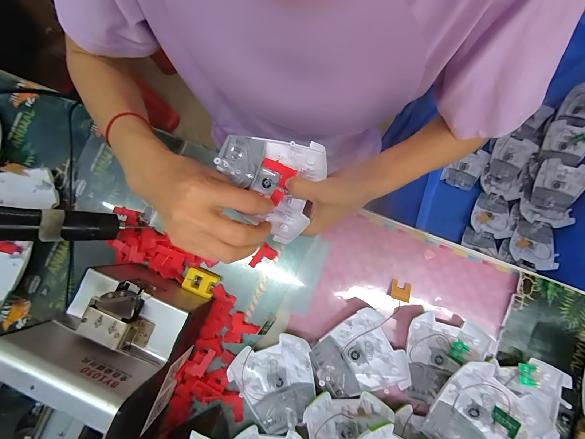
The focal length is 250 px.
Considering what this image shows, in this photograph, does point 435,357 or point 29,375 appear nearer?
point 29,375

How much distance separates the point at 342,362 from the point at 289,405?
8.4 cm

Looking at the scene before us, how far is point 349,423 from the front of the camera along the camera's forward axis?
309 mm

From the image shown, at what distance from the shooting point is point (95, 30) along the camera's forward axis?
247 millimetres

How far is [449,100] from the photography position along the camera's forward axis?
261 millimetres

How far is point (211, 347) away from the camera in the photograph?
32.3 centimetres

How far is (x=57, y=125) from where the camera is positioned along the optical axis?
0.361 meters

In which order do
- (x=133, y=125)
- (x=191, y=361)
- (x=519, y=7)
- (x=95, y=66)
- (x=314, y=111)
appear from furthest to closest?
(x=314, y=111) → (x=191, y=361) → (x=95, y=66) → (x=133, y=125) → (x=519, y=7)

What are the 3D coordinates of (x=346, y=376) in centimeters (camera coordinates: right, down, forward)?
(6.8, 19.8, 31.7)

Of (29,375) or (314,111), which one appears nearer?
(29,375)

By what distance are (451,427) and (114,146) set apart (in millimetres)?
471

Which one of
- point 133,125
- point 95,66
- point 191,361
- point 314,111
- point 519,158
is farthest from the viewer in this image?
point 519,158

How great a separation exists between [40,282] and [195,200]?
34.1cm

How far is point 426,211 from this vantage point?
0.414m

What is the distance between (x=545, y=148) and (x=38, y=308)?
1039 millimetres

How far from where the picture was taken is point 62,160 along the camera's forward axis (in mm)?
356

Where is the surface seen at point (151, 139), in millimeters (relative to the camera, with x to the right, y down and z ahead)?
(-131, -75, 232)

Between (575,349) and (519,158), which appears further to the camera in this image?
(519,158)

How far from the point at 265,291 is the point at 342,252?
0.386 ft

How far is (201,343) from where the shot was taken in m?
0.322

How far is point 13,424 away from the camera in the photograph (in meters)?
0.227

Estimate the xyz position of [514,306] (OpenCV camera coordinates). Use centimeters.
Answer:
(28.8, 11.3, 32.5)

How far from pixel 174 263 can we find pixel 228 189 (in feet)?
0.657
